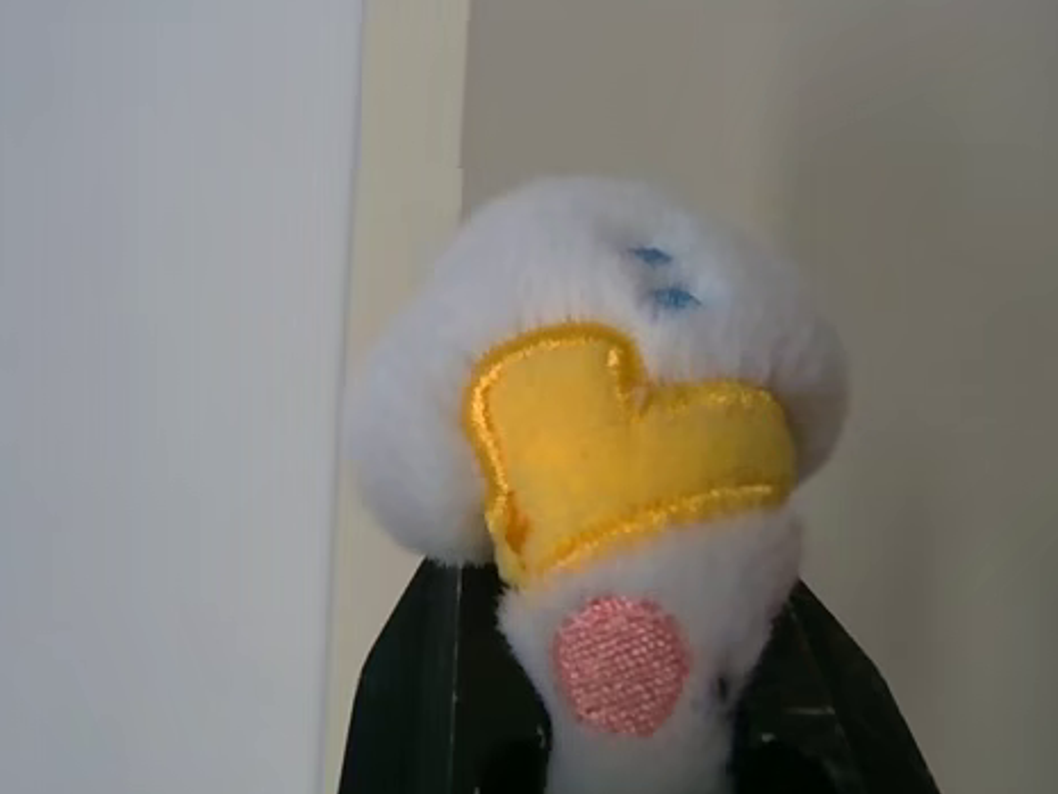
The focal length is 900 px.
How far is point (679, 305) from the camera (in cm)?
6.9
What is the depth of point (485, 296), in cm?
7.1
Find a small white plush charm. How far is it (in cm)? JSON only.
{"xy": [601, 401], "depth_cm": 6.4}
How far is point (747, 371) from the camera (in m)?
0.069
